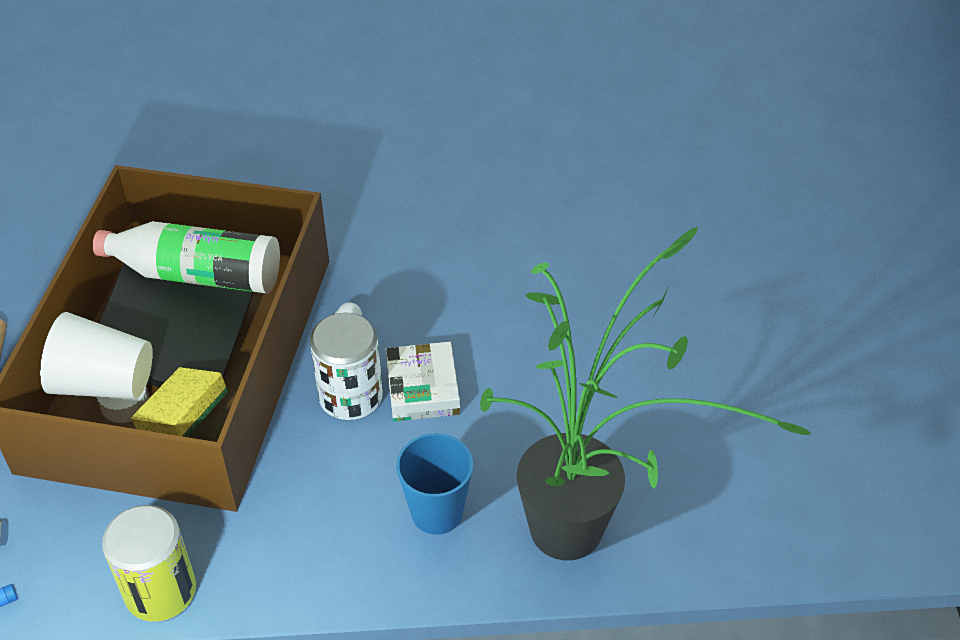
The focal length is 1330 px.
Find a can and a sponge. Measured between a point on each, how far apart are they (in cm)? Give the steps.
Can: pixel (347, 366), depth ≈ 144.0 cm
Sponge: pixel (181, 402), depth ≈ 143.4 cm
Gap in the image plane ≈ 18.3 cm
Depth gap = 144.0 - 143.4 = 0.6 cm
Total distance = √(gap in the image plane² + depth gap²) = √(18.3² + 0.6²) = 18.3 cm
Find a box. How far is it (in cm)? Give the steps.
Location: (422, 381)
Edges: (389, 384), (455, 377)
Apparent size = √((455 - 389)² + (384 - 377)²) = 66 px
Actual size ≈ 7.6 cm
Distance from the camera = focal length · actual size / apparent size = 1330 · 7.6 / 66 = 153.2 cm
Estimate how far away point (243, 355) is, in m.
1.578
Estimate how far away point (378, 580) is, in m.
1.383
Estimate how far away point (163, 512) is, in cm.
130.8
